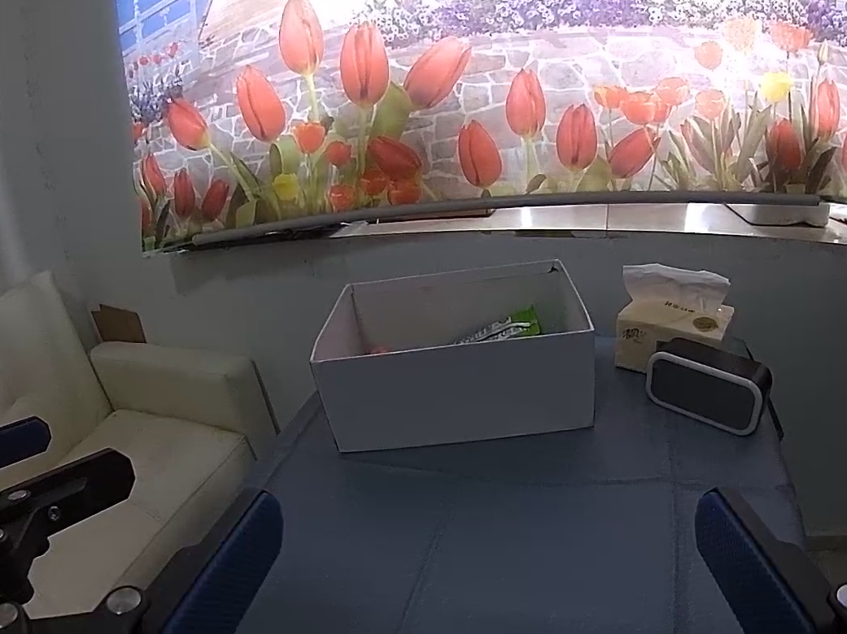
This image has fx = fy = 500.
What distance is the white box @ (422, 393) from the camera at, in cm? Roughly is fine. 50 cm
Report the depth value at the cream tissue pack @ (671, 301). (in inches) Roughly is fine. 23 in
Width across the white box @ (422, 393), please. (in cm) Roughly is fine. 28 cm
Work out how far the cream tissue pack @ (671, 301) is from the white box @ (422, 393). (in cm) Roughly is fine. 32 cm
